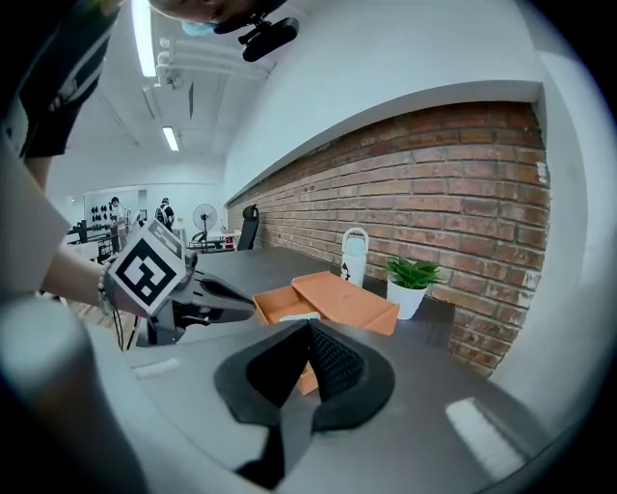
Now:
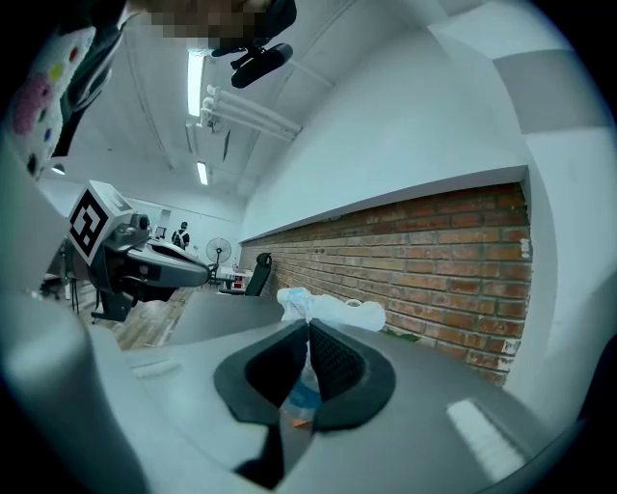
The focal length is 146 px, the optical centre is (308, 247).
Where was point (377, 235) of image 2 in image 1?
[375, 157]
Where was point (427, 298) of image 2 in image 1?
[439, 222]
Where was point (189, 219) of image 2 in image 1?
[168, 193]
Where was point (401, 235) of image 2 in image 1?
[403, 154]
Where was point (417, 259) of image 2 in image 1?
[425, 178]
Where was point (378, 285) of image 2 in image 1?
[380, 213]
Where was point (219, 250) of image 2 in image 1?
[204, 216]
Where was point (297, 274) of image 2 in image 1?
[287, 220]
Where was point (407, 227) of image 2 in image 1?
[410, 144]
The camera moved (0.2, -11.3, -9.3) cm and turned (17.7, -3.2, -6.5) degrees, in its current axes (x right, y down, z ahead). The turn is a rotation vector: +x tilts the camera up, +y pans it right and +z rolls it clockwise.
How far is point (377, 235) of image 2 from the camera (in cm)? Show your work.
In image 1: (375, 157)
Lens distortion: too large to triangulate
Estimated depth ~ 71.7 cm
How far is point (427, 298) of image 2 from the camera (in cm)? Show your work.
In image 1: (439, 222)
Lens distortion: too large to triangulate
Estimated depth ~ 46.1 cm
